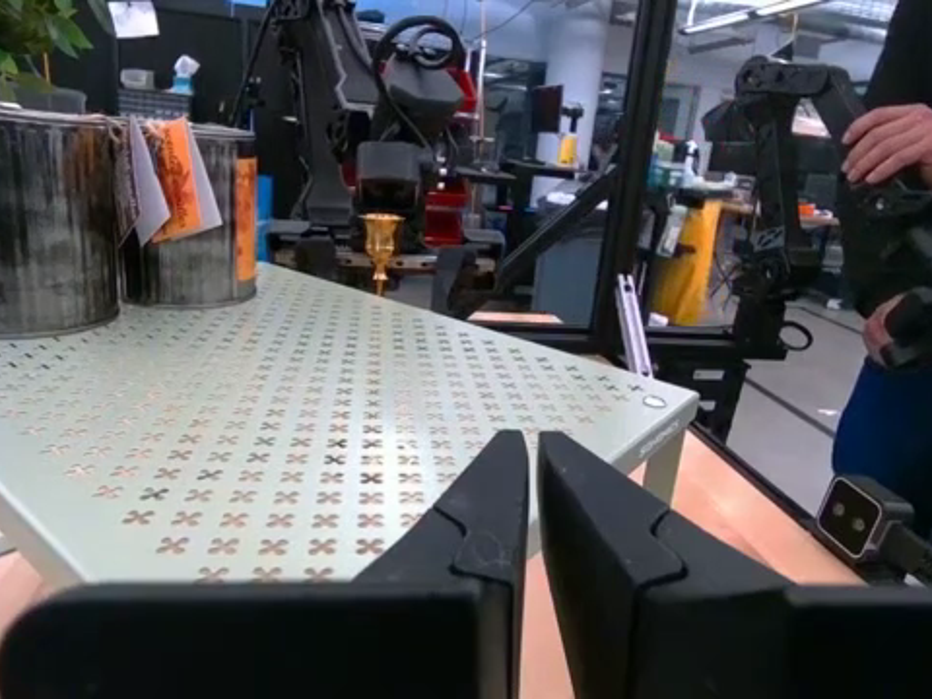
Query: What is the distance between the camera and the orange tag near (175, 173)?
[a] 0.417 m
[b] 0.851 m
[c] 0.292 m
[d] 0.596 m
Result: [c]
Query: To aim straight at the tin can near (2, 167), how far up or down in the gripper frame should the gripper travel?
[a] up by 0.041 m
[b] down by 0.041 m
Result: [a]
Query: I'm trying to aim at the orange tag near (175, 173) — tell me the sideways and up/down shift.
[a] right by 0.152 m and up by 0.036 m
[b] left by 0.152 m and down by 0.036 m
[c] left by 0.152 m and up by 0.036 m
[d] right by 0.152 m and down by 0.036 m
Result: [c]
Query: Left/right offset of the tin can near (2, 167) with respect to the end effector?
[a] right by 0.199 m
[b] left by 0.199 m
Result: [b]
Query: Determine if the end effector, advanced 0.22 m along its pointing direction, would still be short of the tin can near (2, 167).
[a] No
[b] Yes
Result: [a]
